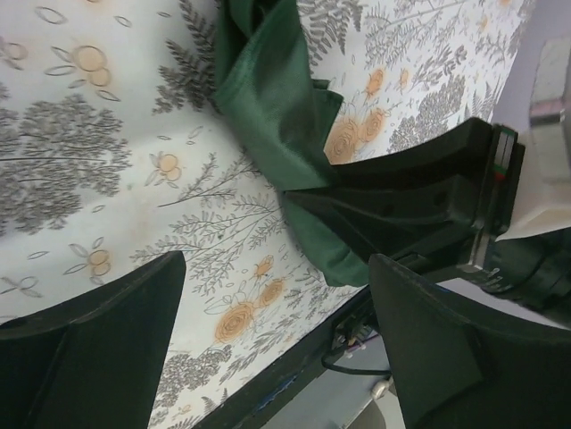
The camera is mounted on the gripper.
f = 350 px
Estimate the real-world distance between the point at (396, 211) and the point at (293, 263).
15.2 centimeters
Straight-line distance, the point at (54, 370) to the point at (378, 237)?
18.7 centimeters
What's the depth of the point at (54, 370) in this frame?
6.4 centimeters
